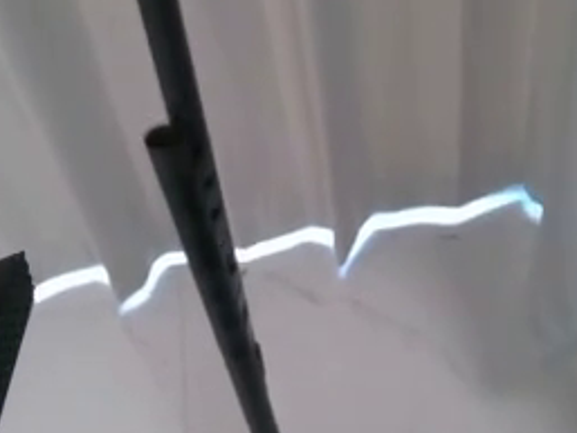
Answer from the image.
From the look of it, the spot at pixel x=369, y=137 is one hundred twenty-seven centimetres from the camera.
The photo places the spot at pixel x=117, y=227 at a depth of one hundred twenty-seven centimetres.
From where the picture was taken, the spot at pixel x=14, y=218 is about one hundred twenty-five centimetres away.
The straight-line distance between the spot at pixel x=117, y=227 and the spot at pixel x=295, y=122 is thirty-six centimetres.
